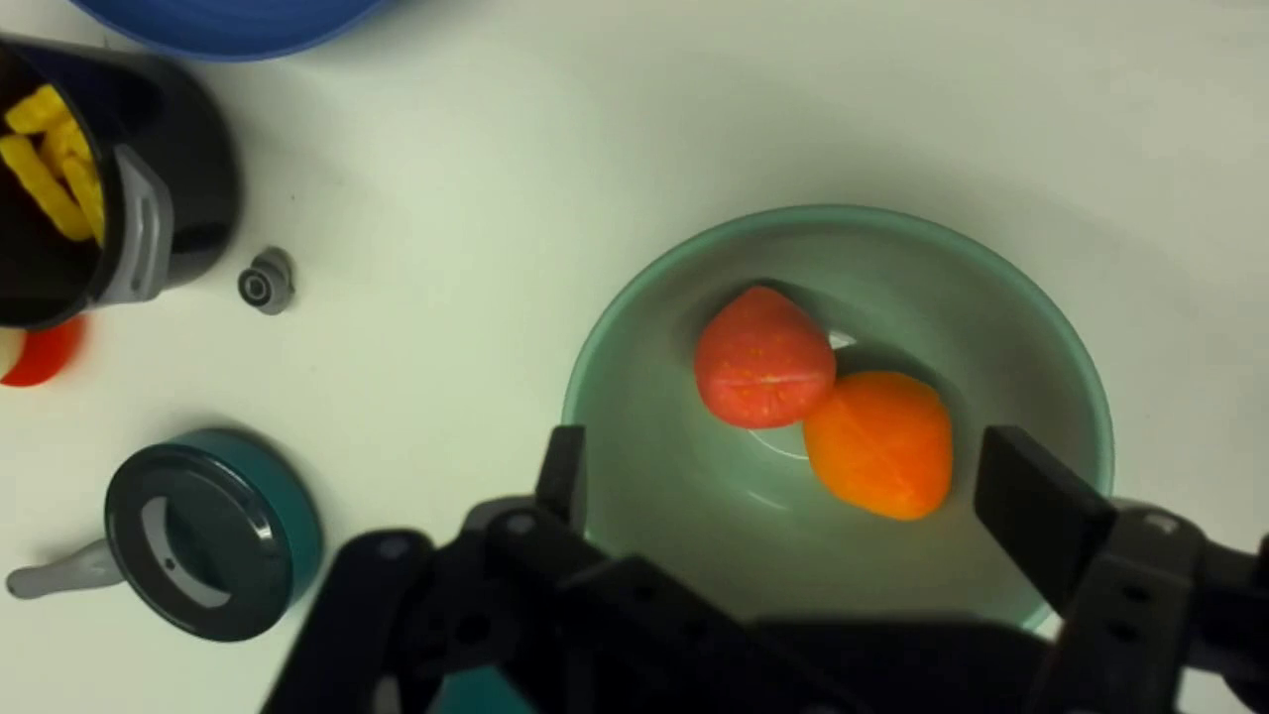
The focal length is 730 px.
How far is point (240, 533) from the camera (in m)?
0.358
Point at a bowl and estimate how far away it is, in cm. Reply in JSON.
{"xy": [707, 499], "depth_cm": 30.8}
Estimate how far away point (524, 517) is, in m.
0.117
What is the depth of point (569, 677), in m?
0.099
